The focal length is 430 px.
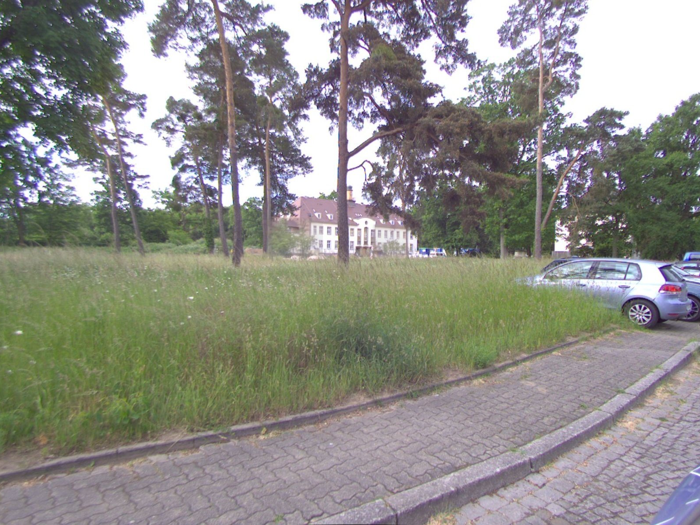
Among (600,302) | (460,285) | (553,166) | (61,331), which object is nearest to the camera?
(61,331)

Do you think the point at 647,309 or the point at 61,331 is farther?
the point at 647,309

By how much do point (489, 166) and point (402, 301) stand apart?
9541 millimetres

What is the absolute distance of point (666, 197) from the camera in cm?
6857

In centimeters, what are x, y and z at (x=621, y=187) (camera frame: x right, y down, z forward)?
(3946, -1057, 6266)

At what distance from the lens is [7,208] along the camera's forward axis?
7952cm

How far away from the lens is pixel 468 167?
12.0m

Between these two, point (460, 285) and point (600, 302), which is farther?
point (600, 302)

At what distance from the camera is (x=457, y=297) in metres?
6.86

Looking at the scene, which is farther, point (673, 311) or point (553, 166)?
point (553, 166)

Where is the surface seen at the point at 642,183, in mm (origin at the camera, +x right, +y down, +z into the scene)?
(42090, -10843, 61788)

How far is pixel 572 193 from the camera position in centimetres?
5555

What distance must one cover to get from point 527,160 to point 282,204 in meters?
31.8

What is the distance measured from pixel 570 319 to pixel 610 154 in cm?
5262

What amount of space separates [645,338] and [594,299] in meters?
1.53

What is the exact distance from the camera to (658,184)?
59422mm

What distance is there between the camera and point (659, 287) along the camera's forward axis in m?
9.10

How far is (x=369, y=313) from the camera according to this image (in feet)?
18.4

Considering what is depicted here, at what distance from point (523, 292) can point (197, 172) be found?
2007 inches

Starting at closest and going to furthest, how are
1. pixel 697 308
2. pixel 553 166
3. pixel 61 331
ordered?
pixel 61 331
pixel 697 308
pixel 553 166

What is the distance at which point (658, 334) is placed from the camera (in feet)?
25.4

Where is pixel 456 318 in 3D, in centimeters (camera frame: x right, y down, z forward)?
(146, 74, 595)

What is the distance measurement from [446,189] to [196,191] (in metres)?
47.9
